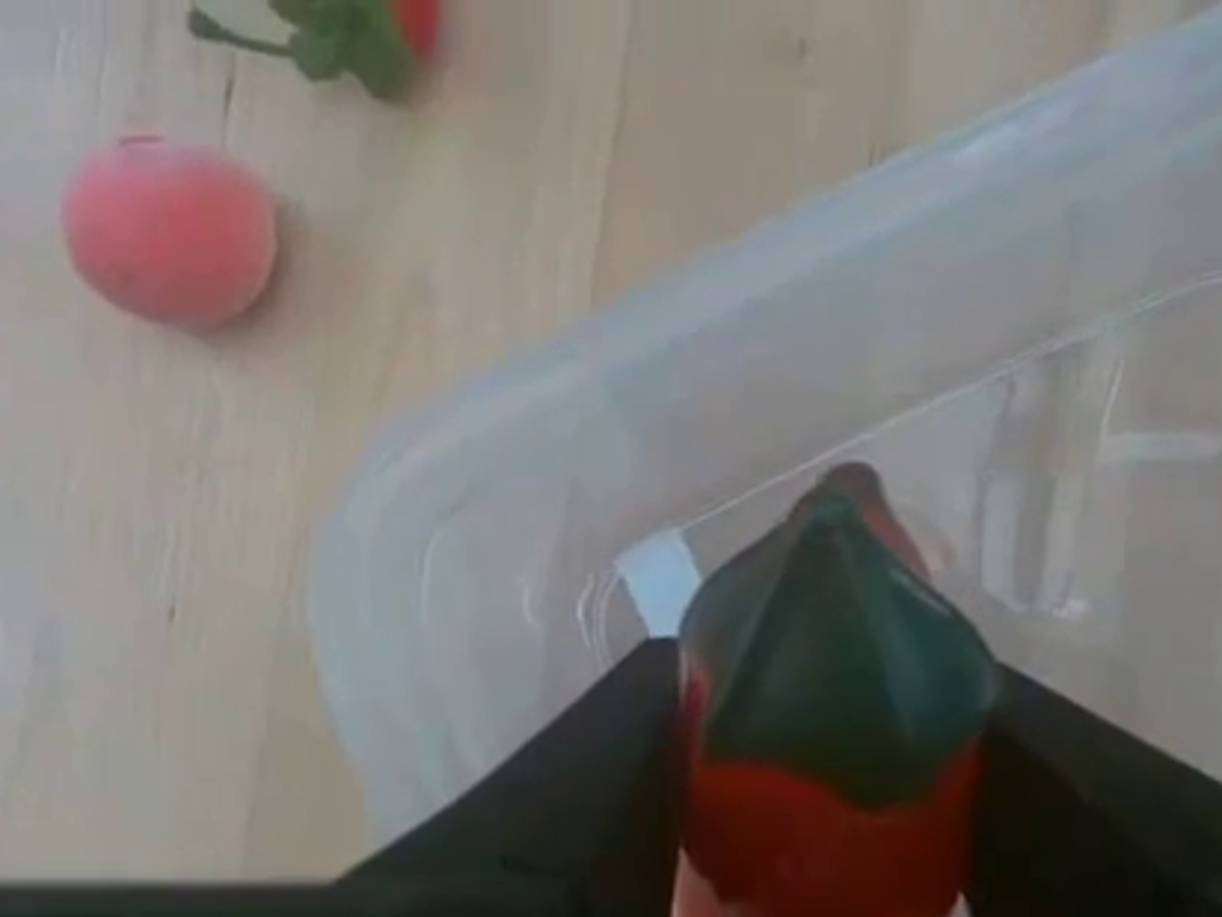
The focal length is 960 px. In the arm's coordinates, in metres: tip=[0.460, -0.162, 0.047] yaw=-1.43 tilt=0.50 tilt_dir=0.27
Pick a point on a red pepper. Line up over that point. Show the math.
Red pepper: pixel (831, 743)
Going straight down, the gripper lands at: (784, 696)
Gap right in the picture ≈ 0.003 m
Gap up in the picture ≈ -0.002 m
Picture right, in the arm's axes = (cos(yaw), sin(yaw)) = (cos(-1.43), sin(-1.43)) = (0.140, -0.990)
Picture up, in the arm's axes = (-sin(yaw), cos(yaw)) = (0.990, 0.140)
Move = gap right × picture right + gap up × picture up = 0.003 × (0.140, -0.990) + (-0.002) × (0.990, 0.140) = (-0.002, -0.003) m
New position = tip + move = (0.460, -0.162) + (-0.002, -0.003) = (0.458, -0.165) m
Distance to move = √((-0.002)² + (-0.003)²) = 0.004 m
Already lined up (within 0.02 m)? 0.004 < 0.02, so yes
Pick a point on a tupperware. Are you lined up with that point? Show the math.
Tupperware: pixel (1173, 443)
Going straight down, the gripper lands at: (784, 696)
Gap right in the picture ≈ 0.065 m
Gap up in the picture ≈ 0.040 m
Picture right, in the arm's axes = (cos(yaw), sin(yaw)) = (cos(-1.43), sin(-1.43)) = (0.140, -0.990)
Picture up, in the arm's axes = (-sin(yaw), cos(yaw)) = (0.990, 0.140)
Move = gap right × picture right + gap up × picture up = 0.065 × (0.140, -0.990) + 0.040 × (0.990, 0.140) = (0.049, -0.059) m
New position = tip + move = (0.460, -0.162) + (0.049, -0.059) = (0.509, -0.221) m
Distance to move = √(0.049² + (-0.059)²) = 0.077 m
Lined up (within 0.02 m)? 0.077 ≥ 0.02, so no
